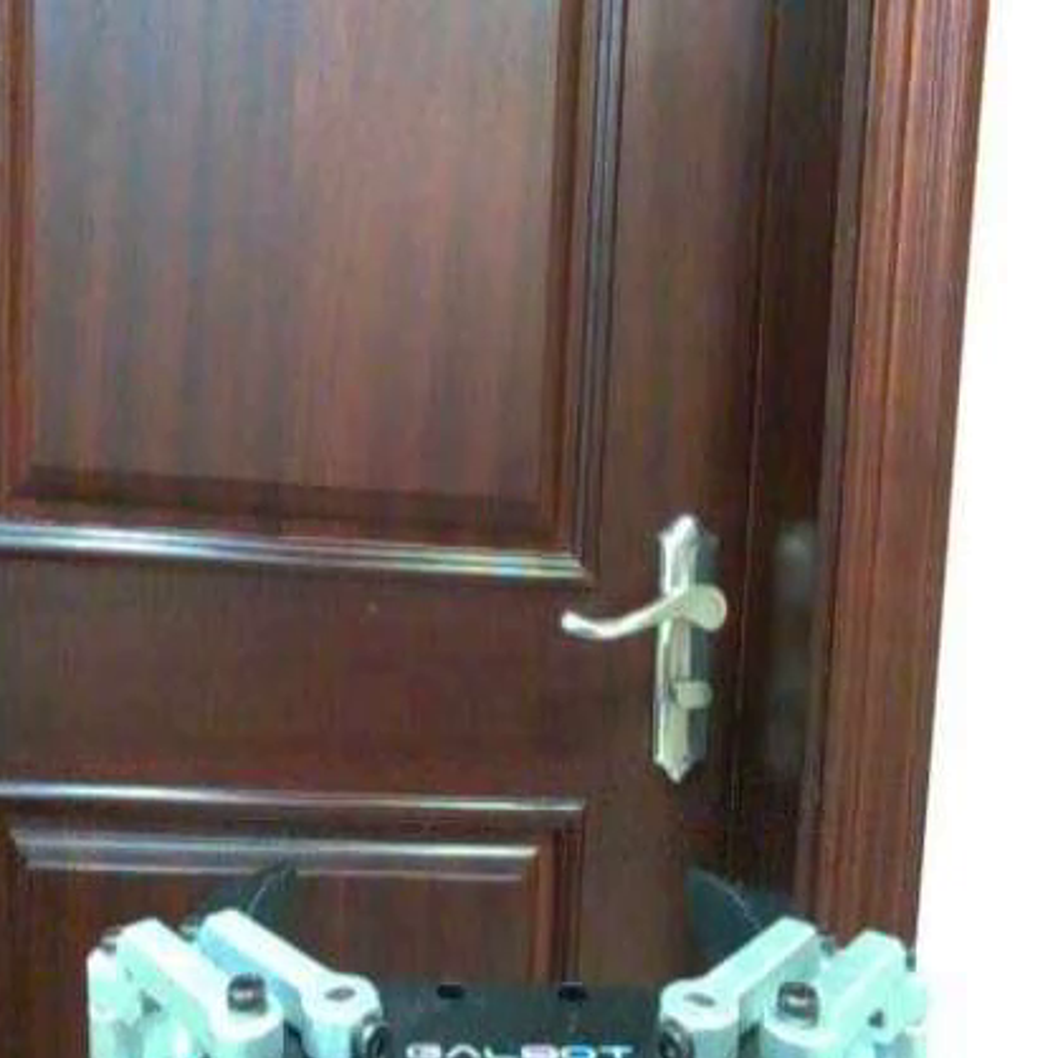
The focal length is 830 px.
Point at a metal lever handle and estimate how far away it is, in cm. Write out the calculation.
Pixel: (702, 606)
Endpoints: (560, 622), (727, 606)
Span in pixels = sqrt((727 - 560)^2 + (622 - 606)^2) = 168 px
Real span: about 12.1 cm
Depth = focal length * real span / span in pixels = 830 * 12.1 / 168 = 59.8 cm
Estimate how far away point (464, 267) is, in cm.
62.4
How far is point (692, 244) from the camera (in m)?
0.63
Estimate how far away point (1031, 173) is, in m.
0.55
